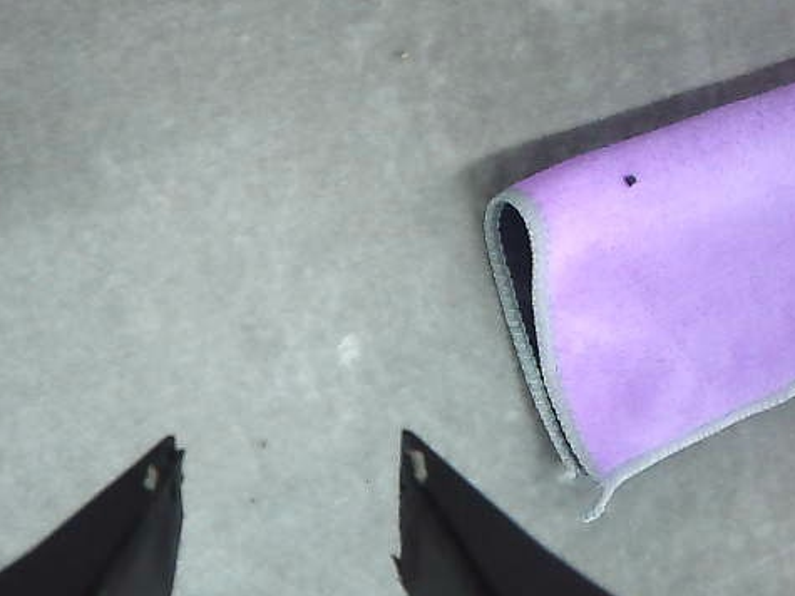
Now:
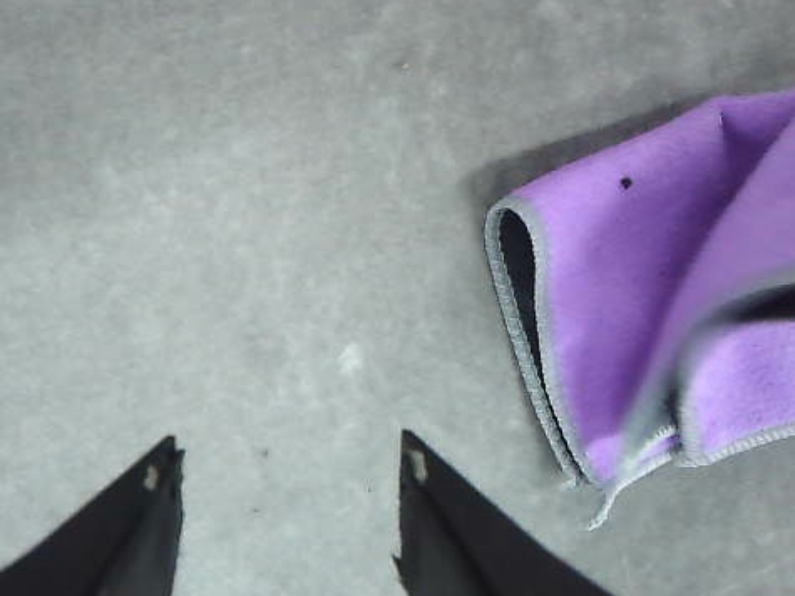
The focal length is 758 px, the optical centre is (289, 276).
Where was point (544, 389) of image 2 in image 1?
[543, 381]
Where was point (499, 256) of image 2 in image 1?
[498, 248]
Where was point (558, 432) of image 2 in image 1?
[556, 424]
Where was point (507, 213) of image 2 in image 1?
[507, 206]
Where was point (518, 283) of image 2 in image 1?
[516, 275]
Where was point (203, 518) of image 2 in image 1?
[201, 508]
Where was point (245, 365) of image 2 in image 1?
[243, 356]
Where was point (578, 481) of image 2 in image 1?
[577, 473]
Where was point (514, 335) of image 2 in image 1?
[513, 326]
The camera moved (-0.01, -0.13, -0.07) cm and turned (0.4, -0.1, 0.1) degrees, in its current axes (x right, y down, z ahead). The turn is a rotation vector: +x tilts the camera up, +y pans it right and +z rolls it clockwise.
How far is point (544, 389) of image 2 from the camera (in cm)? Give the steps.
In image 1: (543, 381)
Lens distortion: small
Corrected for the turn = (543, 381) rotated by (-0.4, 0.1, -0.1) degrees = (545, 386)
Parallax in y = 386 − 389 = -3 px, too small to triangulate
Depth ≈ 28.3 cm
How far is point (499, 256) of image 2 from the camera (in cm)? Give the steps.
In image 1: (498, 248)
Lens distortion: small
Corrected for the turn = (498, 248) rotated by (-0.4, 0.1, -0.1) degrees = (499, 253)
Parallax in y = 253 − 256 = -3 px, too small to triangulate
Depth ≈ 27.5 cm
